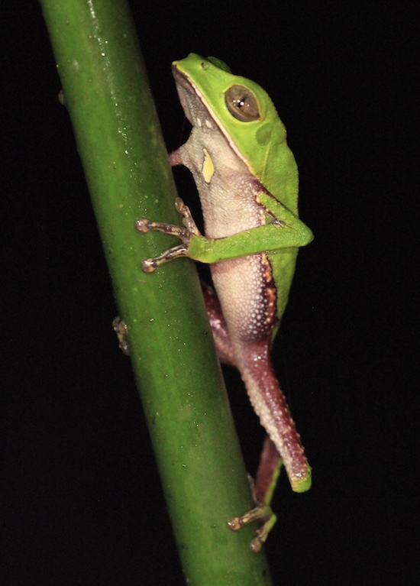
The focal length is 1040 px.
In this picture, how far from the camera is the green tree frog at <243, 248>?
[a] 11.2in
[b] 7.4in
[b] 7.4in
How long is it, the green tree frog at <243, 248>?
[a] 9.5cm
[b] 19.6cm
[a] 9.5cm
